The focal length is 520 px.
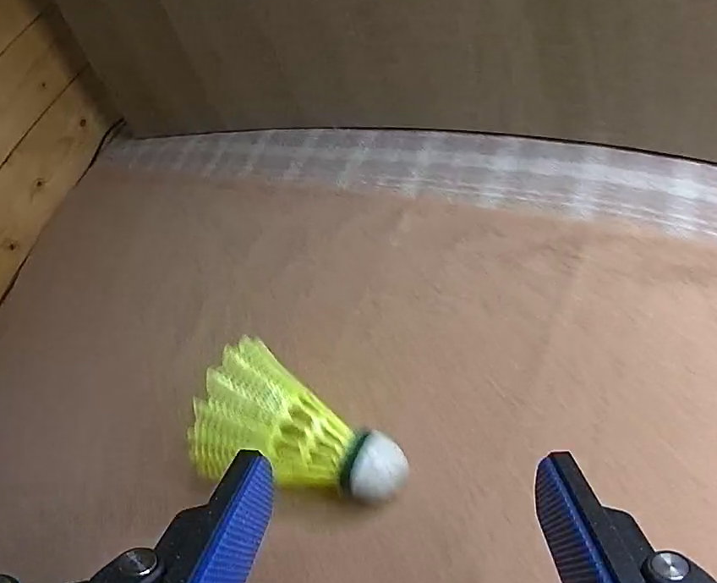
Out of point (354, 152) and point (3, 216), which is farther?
point (3, 216)

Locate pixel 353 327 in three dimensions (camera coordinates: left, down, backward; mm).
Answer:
(2, 17, -254)

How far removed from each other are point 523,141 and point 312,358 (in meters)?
0.164

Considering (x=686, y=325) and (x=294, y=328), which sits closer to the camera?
(x=686, y=325)

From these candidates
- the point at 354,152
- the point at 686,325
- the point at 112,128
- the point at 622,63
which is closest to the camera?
the point at 686,325

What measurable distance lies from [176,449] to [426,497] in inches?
5.78

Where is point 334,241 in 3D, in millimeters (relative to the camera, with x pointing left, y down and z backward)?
(14, -28, -293)

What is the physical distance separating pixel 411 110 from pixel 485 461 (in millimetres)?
225

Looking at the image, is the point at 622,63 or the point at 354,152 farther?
the point at 354,152

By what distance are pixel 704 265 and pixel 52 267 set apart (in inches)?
21.05

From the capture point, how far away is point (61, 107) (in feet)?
1.730

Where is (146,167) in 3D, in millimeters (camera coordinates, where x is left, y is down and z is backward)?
(207, -122, -472)

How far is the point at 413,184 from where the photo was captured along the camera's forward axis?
0.954 feet

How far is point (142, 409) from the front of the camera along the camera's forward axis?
0.295 m

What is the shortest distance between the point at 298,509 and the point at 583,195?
0.198 meters

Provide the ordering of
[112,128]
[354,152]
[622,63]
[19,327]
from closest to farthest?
1. [622,63]
2. [354,152]
3. [19,327]
4. [112,128]

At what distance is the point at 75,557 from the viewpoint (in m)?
0.258

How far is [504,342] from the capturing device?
0.214 m

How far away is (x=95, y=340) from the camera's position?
0.359m

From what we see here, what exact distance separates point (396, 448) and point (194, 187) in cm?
29.3

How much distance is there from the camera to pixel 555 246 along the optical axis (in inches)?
8.93

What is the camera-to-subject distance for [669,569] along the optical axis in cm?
6.7

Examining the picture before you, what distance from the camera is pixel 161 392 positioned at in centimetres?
29.4
